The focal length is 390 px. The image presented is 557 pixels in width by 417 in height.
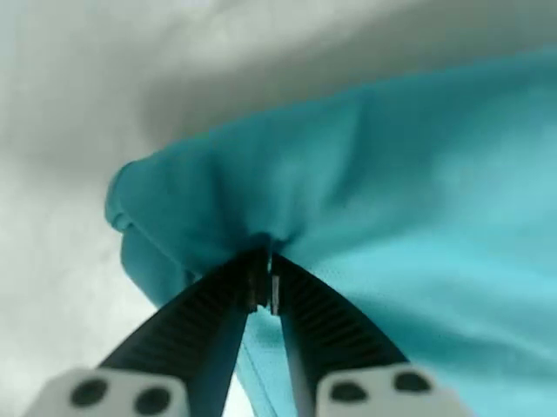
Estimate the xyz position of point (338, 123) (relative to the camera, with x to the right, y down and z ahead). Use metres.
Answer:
(0.016, -0.026, 0.118)

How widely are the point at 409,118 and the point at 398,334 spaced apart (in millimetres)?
82

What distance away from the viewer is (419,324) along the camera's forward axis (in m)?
0.15

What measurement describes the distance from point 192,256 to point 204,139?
0.131 ft

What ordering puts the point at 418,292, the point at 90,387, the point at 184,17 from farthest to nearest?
the point at 418,292 > the point at 184,17 > the point at 90,387

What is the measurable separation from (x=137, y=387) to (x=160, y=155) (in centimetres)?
7.6

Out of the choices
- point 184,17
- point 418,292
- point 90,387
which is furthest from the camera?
point 418,292

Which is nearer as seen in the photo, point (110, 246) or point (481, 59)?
point (481, 59)

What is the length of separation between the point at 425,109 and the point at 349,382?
0.08 m

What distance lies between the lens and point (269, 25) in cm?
11.0

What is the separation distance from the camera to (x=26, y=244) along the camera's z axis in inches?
5.76

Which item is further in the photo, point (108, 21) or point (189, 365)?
point (108, 21)

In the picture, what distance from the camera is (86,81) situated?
11.9 cm

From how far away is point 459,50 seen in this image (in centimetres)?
11.7

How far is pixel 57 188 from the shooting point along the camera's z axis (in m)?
0.14

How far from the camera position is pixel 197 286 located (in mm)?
113

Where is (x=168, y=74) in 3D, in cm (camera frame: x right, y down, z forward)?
(-3.5, -4.0, 11.7)

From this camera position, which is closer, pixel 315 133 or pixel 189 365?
pixel 189 365

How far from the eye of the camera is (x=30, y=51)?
0.12 meters

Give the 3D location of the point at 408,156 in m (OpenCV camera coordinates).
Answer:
(0.037, -0.016, 0.121)

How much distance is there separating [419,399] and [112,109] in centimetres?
11.4

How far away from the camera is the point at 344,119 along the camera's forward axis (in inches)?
4.64
